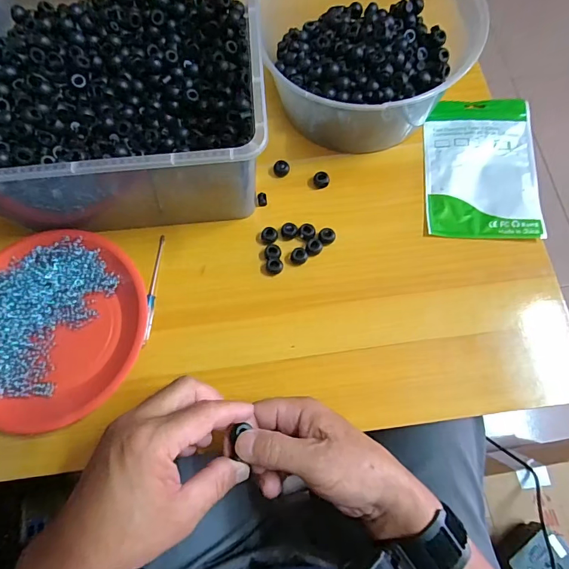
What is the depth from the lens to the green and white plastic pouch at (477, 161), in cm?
45.0
